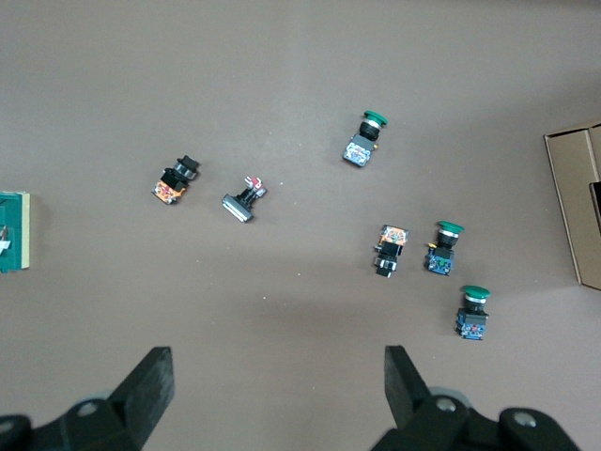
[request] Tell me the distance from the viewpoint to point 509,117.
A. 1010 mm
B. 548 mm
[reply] B. 548 mm
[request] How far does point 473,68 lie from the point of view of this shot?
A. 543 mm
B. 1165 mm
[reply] A. 543 mm
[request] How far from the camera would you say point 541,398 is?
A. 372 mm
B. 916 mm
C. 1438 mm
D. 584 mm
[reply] D. 584 mm
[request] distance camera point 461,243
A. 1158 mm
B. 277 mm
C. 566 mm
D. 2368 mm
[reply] C. 566 mm
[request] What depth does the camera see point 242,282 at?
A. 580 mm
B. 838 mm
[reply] A. 580 mm
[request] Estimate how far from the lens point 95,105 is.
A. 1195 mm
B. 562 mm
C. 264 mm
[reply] B. 562 mm
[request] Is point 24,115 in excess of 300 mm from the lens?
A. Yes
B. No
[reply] A. Yes
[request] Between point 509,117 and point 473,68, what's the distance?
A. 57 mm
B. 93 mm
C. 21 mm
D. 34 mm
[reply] B. 93 mm
